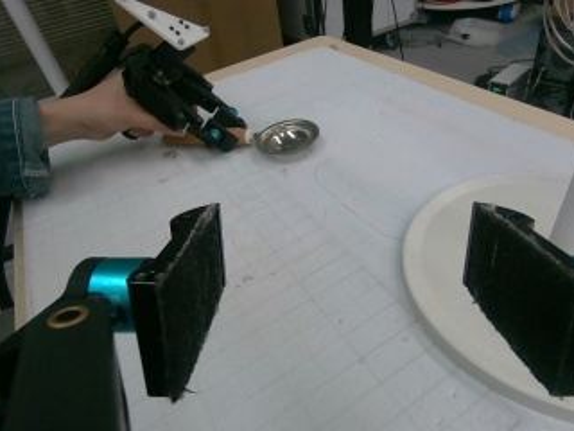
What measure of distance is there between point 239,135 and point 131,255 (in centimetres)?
18.4

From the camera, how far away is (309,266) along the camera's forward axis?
0.307 metres

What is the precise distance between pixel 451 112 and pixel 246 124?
0.253m

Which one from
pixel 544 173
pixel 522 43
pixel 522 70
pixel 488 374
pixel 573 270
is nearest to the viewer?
pixel 573 270

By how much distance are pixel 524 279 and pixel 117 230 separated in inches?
14.70

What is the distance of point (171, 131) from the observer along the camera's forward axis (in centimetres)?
44.1

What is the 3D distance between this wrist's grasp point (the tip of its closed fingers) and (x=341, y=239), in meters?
0.214

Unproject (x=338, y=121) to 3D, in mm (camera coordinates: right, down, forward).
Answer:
(63, -116, 476)

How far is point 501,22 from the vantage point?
2.447 metres

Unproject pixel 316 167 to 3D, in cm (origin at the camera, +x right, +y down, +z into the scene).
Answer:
(3.1, -5.0, 40.8)

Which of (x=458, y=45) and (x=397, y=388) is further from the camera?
(x=458, y=45)

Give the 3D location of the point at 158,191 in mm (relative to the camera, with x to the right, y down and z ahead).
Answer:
(-137, -26, 425)

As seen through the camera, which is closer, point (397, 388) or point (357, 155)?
point (397, 388)

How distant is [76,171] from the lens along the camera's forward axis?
19.30 inches

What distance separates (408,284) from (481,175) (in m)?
0.157

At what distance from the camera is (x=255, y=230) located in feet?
1.147

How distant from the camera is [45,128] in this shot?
1.395 ft

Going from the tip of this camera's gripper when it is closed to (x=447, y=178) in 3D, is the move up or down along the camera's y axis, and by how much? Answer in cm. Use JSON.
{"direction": "up", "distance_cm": 4.3}

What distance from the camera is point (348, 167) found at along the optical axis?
0.398 m

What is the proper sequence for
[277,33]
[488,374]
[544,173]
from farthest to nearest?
1. [277,33]
2. [544,173]
3. [488,374]

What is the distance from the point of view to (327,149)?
0.431m

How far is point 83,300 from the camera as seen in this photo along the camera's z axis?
0.068 metres

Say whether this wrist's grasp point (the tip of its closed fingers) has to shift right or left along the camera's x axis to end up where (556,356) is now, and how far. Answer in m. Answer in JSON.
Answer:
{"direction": "right", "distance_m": 0.036}

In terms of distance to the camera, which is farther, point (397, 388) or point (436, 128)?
point (436, 128)

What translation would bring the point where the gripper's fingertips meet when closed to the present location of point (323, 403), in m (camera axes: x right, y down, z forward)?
(0.007, 0.101, 0.114)

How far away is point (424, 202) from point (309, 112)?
22.8cm

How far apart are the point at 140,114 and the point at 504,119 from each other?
40.1cm
